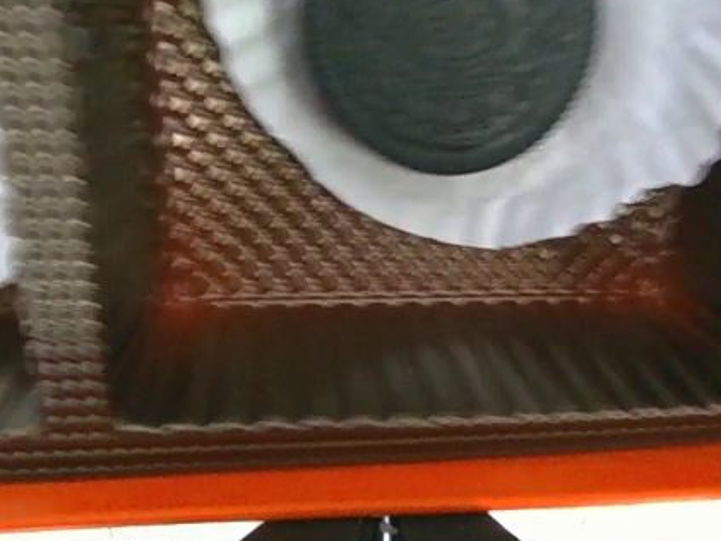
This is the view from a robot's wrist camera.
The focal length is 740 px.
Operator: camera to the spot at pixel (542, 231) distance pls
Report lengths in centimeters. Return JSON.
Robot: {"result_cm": 12.7}
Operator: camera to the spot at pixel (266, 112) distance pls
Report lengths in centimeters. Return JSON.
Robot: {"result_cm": 12.1}
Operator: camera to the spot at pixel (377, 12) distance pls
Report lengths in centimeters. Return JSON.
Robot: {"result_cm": 11.4}
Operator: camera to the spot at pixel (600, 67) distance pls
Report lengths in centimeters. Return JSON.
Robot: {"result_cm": 11.8}
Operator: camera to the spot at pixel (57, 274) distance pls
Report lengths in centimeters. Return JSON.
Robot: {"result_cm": 9.4}
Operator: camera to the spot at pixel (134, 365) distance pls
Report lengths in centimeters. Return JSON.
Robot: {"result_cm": 10.8}
